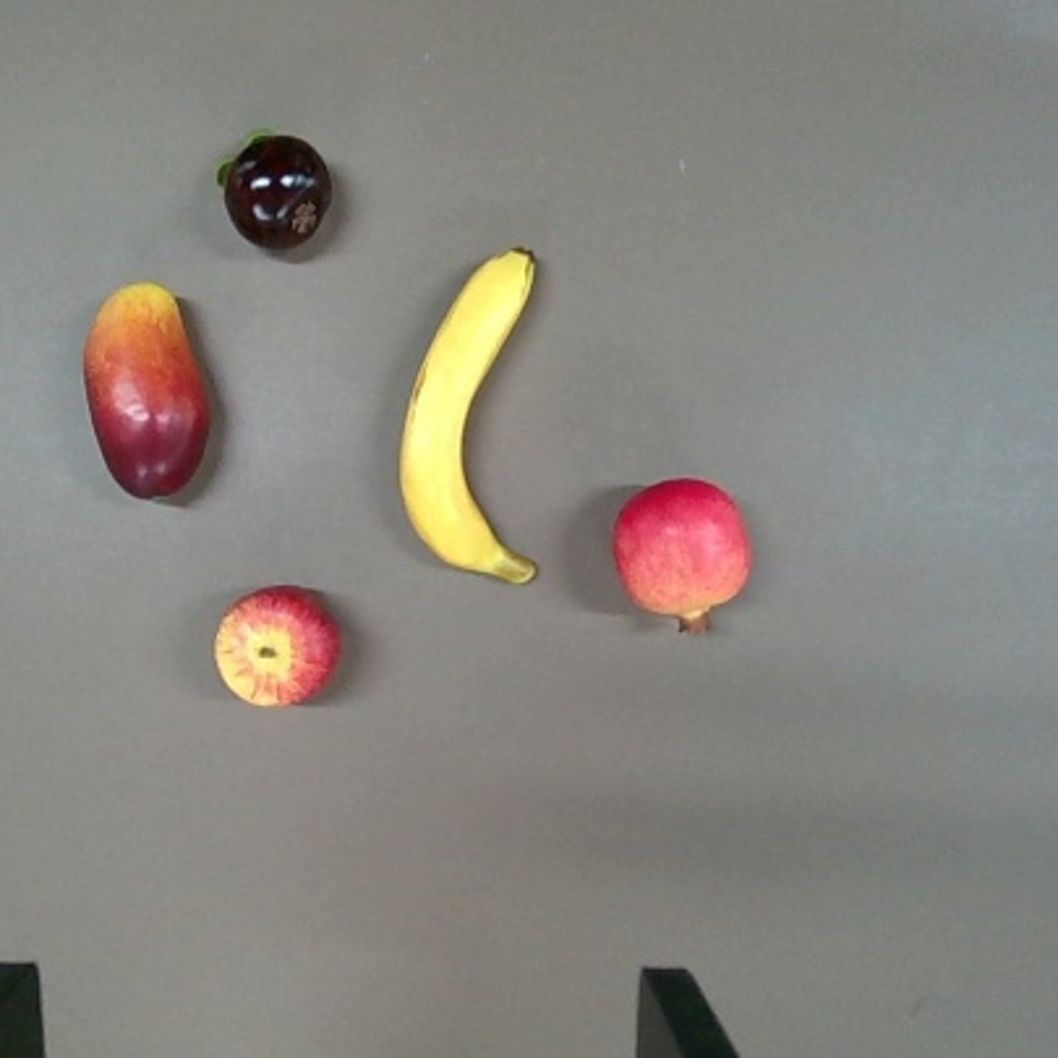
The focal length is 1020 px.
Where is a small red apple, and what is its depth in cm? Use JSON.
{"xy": [280, 638], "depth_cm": 57.0}
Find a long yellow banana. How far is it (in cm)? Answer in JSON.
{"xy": [442, 510], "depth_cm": 58.5}
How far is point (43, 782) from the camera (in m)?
0.652
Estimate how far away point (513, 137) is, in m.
0.591
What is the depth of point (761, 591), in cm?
61.7
